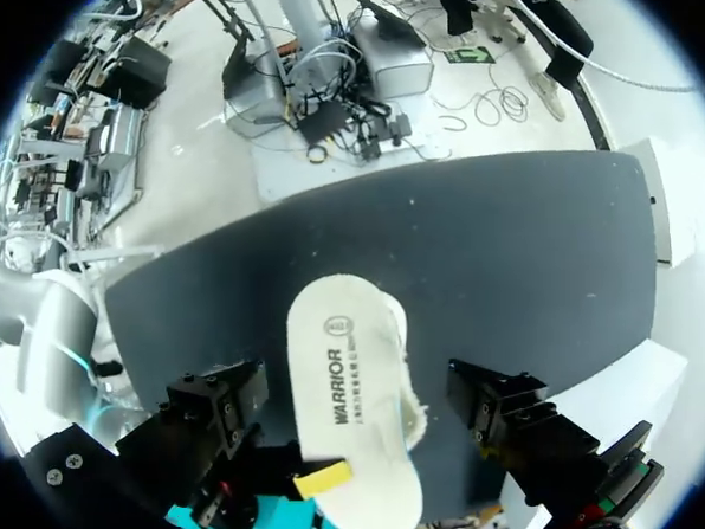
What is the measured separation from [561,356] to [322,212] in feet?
1.278

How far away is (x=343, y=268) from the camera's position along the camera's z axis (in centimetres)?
28.2

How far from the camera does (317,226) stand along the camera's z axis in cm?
28.2

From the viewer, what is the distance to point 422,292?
272mm

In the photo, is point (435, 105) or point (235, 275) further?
point (435, 105)

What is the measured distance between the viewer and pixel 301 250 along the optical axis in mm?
287

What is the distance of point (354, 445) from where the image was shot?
0.438ft

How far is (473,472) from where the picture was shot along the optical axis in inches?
11.16

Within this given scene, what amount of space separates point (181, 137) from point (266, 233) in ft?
4.635

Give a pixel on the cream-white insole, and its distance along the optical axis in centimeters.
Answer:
(350, 400), 13.8 centimeters

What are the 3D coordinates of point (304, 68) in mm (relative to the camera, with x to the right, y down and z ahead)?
(-175, -724, 697)

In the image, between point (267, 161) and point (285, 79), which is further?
point (267, 161)

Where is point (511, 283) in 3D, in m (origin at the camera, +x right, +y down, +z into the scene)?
(0.191, 0.020, 0.257)

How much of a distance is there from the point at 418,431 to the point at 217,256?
31.6cm

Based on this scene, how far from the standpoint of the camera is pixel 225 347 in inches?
12.34

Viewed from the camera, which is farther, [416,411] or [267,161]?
[267,161]

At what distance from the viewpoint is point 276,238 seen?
0.290m

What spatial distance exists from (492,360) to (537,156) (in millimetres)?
273
